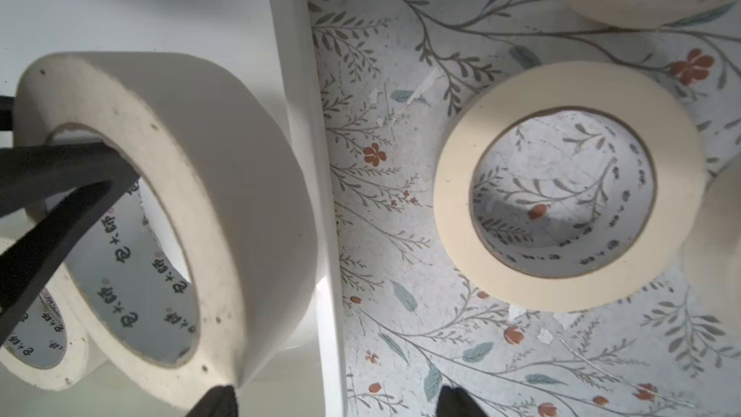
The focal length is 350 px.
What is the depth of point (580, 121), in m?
0.189
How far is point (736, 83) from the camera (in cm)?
16.8
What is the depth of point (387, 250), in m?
0.237
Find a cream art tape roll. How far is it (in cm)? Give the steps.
Pixel: (153, 99)
Endpoints: (118, 53), (243, 382)
Span in the image = sqrt((243 - 118)^2 + (382 - 53)^2) = 352 px
Real span: about 10.0 cm
Depth = focal length * real span / span in the image = 350 * 10.0 / 352 = 9.9 cm
